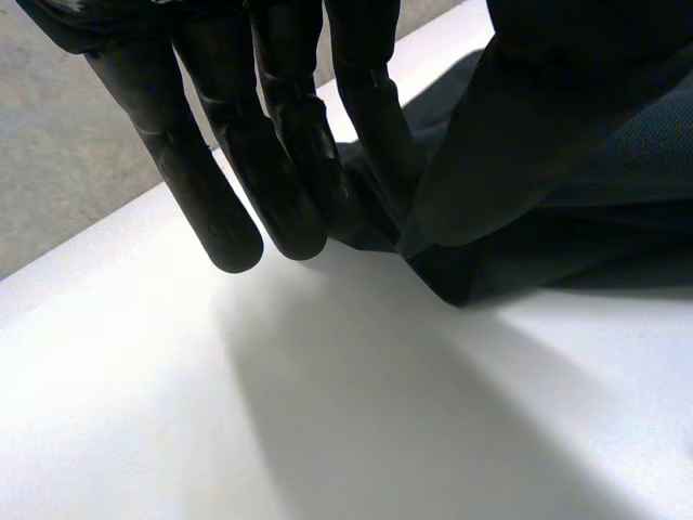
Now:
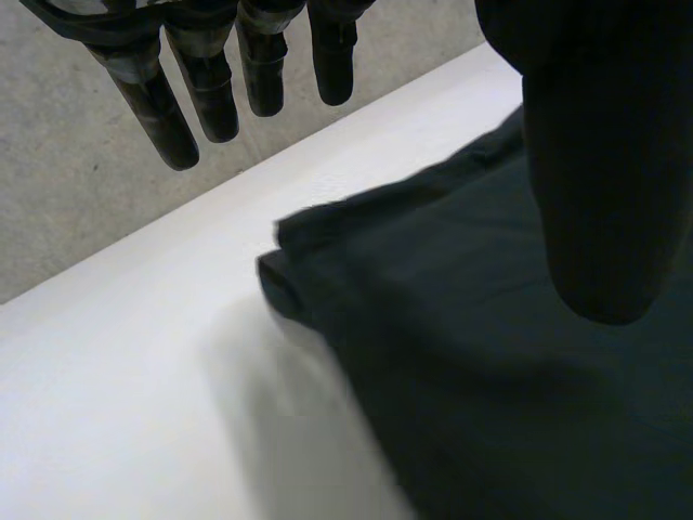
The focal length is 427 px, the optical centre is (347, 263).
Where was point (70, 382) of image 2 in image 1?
[123, 362]
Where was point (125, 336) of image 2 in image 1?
[191, 296]
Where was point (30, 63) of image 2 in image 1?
out of view
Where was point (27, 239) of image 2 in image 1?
[61, 179]
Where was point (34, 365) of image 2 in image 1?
[75, 334]
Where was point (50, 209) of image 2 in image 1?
[84, 141]
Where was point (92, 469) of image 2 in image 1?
out of view
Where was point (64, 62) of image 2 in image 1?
out of view
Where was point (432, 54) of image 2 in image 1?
out of view
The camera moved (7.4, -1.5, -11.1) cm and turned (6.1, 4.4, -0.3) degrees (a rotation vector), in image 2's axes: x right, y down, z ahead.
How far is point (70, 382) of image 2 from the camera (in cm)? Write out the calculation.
Same point in image 1: (123, 362)
Lens distortion: small
Corrected for the turn = (123, 362) rotated by (-6.1, -4.4, 0.3) degrees = (70, 416)
Shift in y = 416 - 382 = 34 px
Pixels from centre = 416 - 263 = 153 px
Depth = (focal length × move down - pixels from centre × move ahead) / shift = (427 × (-1.5) - 153 × (-11.1)) / 34 = (-640.5 - (-1698.3)) / 34 = 1057.8 / 34 = 31.1 cm
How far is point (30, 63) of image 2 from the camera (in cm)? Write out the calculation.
Same point in image 1: out of view, so can't triangulate
Estimated depth ≈ 50.3 cm
